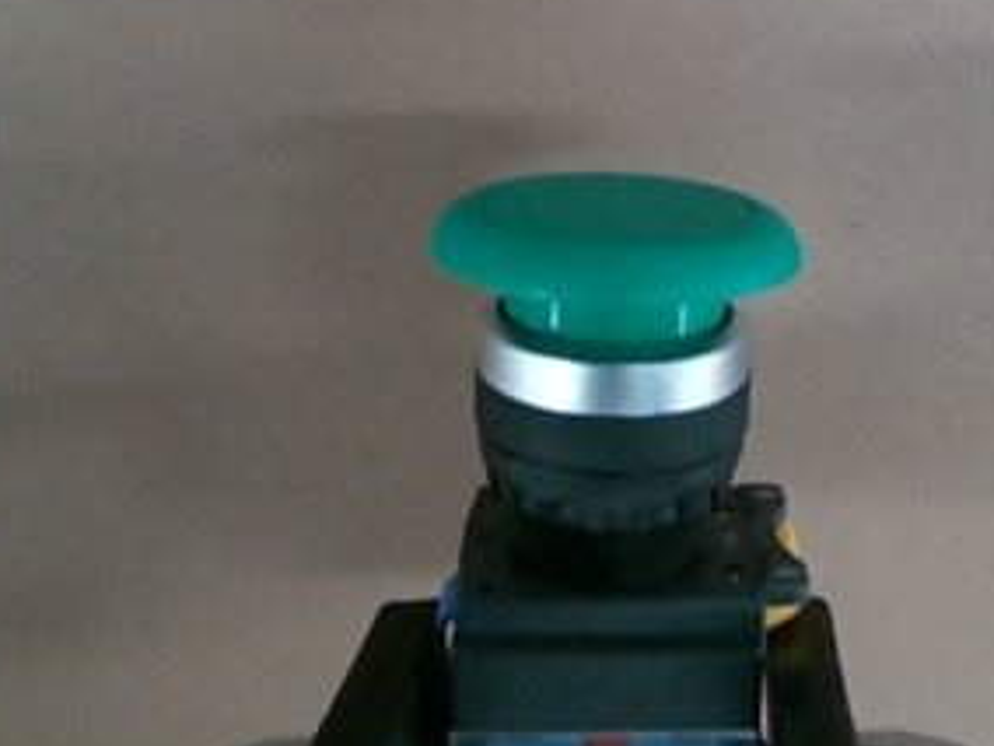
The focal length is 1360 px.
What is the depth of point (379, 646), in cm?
14.7
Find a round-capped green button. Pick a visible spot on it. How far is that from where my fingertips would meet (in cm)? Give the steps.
Where the fingertips would meet: at (601, 670), depth ≈ 16.4 cm
Round-capped green button: at (593, 257), depth ≈ 13.1 cm
Ahead = object depth − fingertip depth = 13.1 − 16.4 = -3.3 cm
Right of the fingertips ≈ 0.1 cm
Down from the fingertips ≈ -5.2 cm
Distance = √(ahead² + right² + down²) = √((-3.3)² + 0.1² + (-5.2)²) = 6.2 cm
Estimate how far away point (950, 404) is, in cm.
22.3
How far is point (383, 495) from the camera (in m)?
0.221
